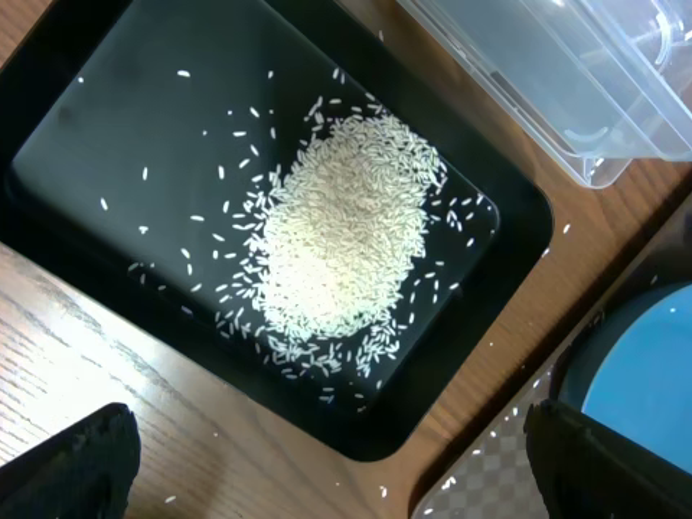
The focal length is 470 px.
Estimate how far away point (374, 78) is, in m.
0.264
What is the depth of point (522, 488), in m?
0.336
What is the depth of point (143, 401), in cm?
27.5
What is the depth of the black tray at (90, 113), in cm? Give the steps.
Actual size ≈ 27.7 cm
Edge pixels: (29, 36), (489, 323)
Apparent size = √((489 - 29)² + (323 - 36)²) = 542 px
Depth = focal length × actual size / apparent size = 470 × 27.7 / 542 = 24.0 cm
